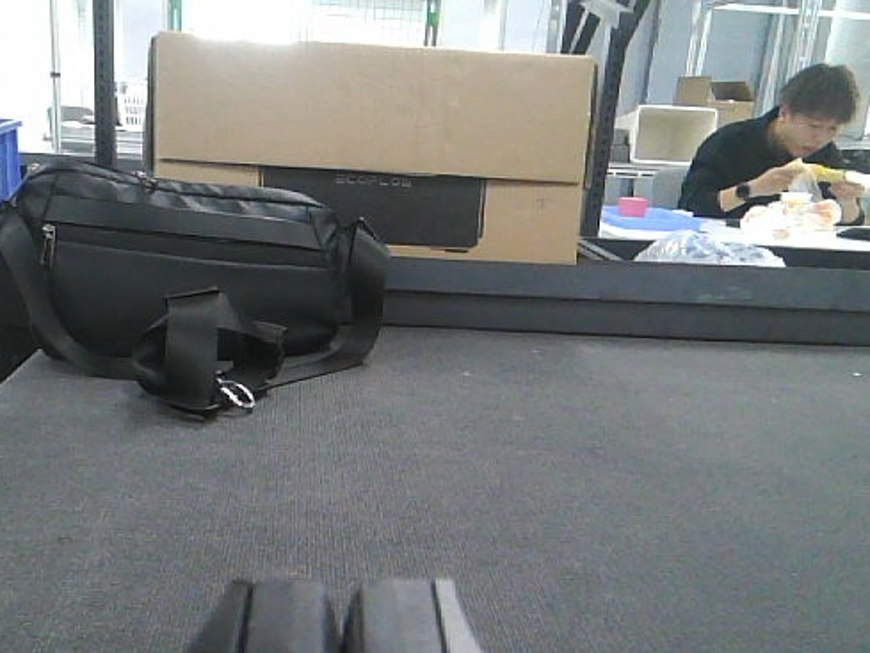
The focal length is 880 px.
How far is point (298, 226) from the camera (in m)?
0.792
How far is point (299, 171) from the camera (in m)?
0.899
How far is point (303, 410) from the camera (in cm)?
67.6
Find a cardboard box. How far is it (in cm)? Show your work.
Location: (445, 146)
Edge pixels: (150, 135), (583, 161)
Size in the image = sqrt((583 - 150)**2 + (161 - 135)**2) = 434 px
True size ~ 44.2 cm
Distance from the camera = focal length * true size / size in the image = 880 * 44.2 / 434 = 89.6 cm
